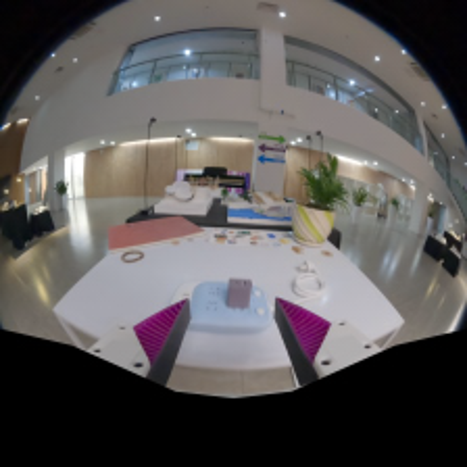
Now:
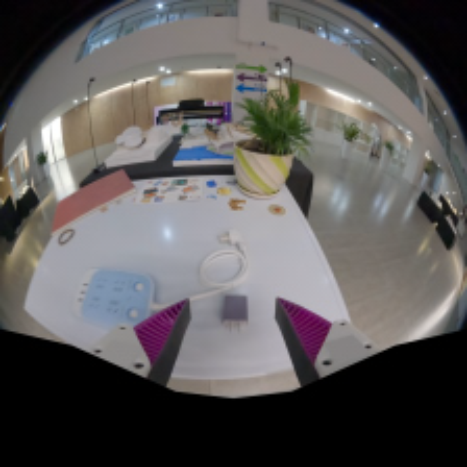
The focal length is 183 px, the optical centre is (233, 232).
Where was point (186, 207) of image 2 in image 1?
[260, 249]
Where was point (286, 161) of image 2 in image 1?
[333, 216]
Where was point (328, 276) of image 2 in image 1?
[374, 288]
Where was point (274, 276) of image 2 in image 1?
[343, 289]
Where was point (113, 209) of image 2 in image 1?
[188, 244]
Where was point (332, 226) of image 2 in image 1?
hidden
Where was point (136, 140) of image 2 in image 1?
[186, 194]
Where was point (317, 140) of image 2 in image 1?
hidden
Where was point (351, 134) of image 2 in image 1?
[359, 198]
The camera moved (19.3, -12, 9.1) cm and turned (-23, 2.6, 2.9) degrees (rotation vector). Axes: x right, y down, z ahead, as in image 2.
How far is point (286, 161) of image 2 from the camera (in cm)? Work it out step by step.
Same point in image 1: (333, 216)
Lens distortion: too large to triangulate
Estimated depth ≈ 45.5 cm
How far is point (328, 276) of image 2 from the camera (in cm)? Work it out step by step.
Same point in image 1: (374, 288)
Lens distortion: too large to triangulate
Estimated depth ≈ 34.5 cm
